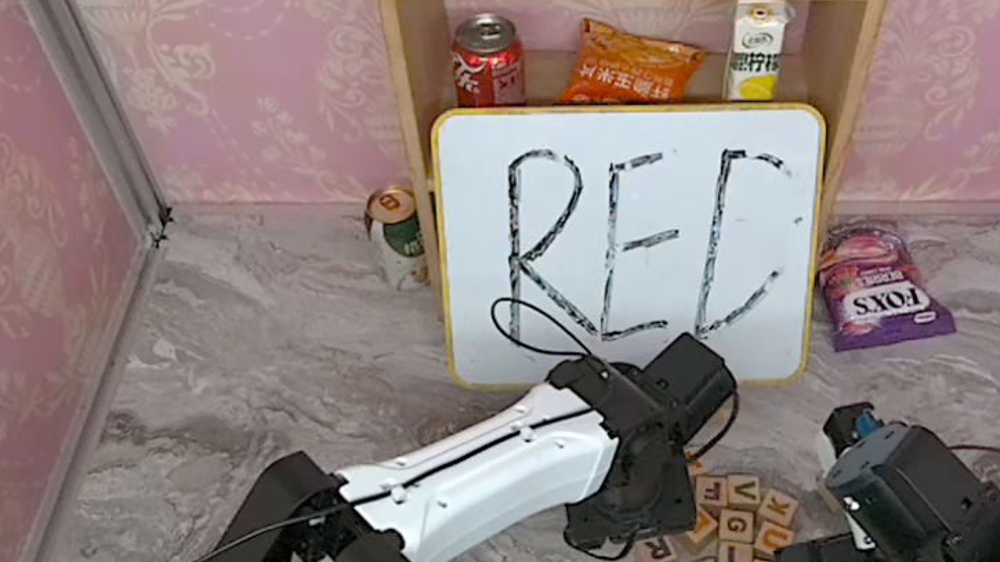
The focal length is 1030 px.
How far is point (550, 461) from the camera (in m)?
0.59
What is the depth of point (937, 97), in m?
1.14
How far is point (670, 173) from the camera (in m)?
0.92
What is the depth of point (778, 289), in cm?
97.3
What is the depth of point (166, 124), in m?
1.17
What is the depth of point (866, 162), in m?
1.21
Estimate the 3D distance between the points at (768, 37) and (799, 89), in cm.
15.2
